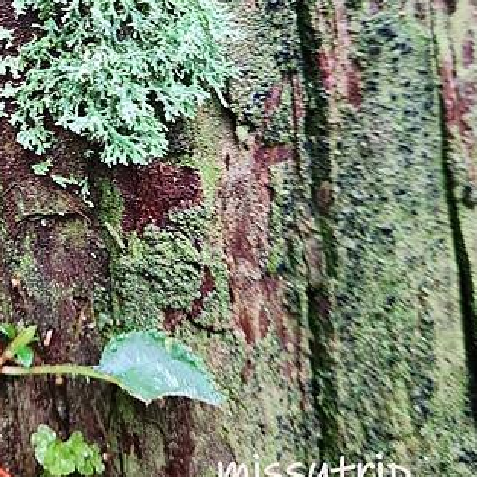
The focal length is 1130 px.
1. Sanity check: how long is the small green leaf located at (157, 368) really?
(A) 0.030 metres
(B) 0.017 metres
(A)
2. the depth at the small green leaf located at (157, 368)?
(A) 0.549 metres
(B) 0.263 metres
(B)
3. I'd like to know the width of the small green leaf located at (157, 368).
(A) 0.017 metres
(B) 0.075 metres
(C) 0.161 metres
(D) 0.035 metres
(A)
